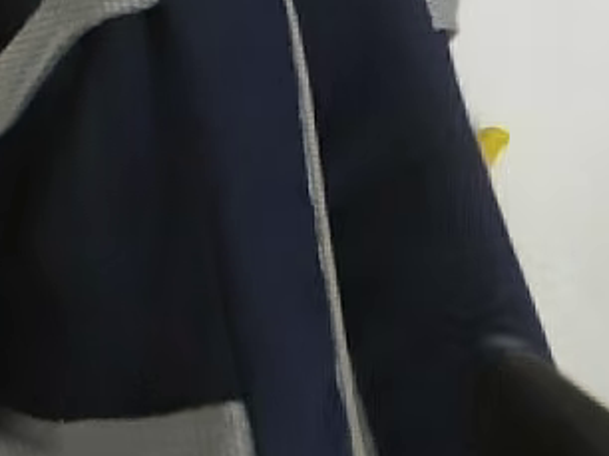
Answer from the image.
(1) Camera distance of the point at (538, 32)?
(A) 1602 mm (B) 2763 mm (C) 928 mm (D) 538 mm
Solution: (D)
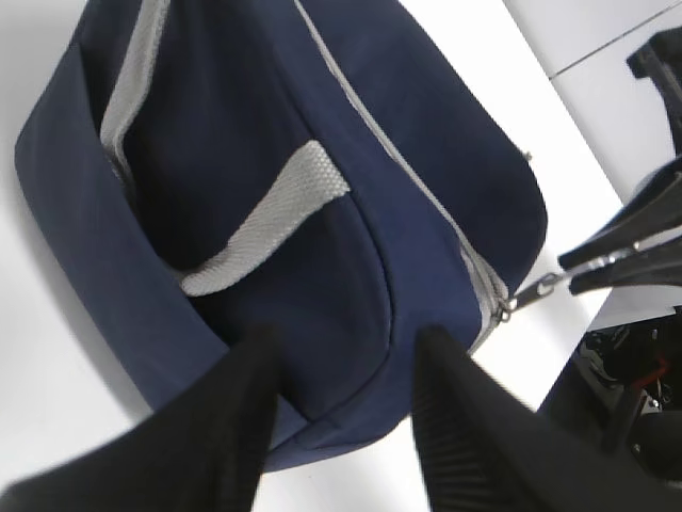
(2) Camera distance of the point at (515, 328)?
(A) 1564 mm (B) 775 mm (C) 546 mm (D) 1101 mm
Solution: (C)
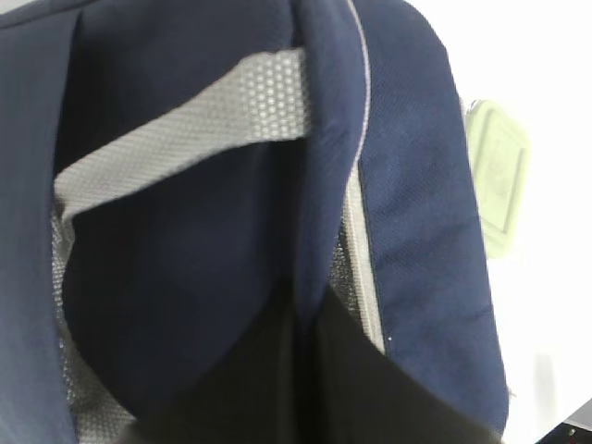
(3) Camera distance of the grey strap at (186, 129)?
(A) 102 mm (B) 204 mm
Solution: (A)
